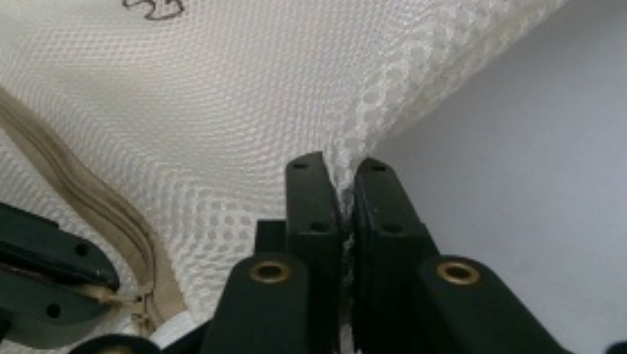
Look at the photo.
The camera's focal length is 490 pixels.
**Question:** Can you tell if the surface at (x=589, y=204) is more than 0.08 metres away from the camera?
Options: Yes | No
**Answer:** Yes

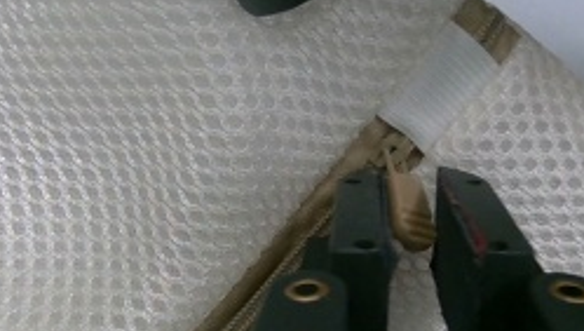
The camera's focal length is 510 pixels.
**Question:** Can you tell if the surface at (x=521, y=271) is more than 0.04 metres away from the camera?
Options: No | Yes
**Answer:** Yes

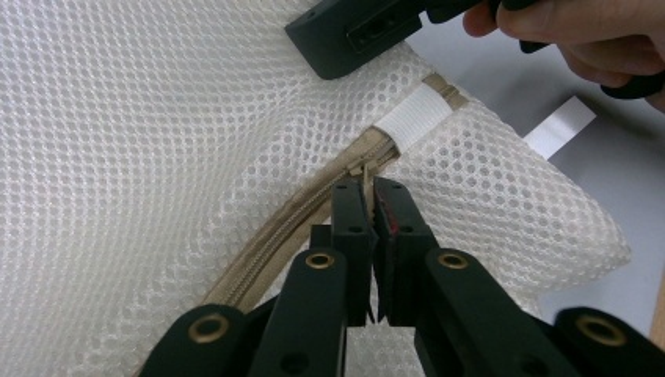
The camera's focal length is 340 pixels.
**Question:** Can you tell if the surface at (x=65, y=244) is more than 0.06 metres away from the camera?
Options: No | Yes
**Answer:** Yes

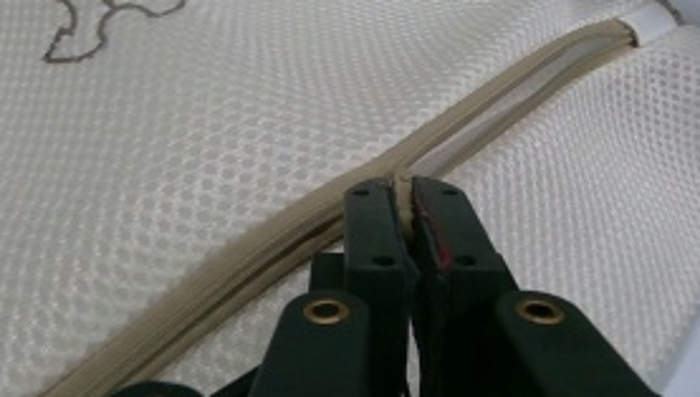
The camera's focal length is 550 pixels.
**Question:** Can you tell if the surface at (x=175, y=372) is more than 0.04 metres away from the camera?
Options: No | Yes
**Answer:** Yes

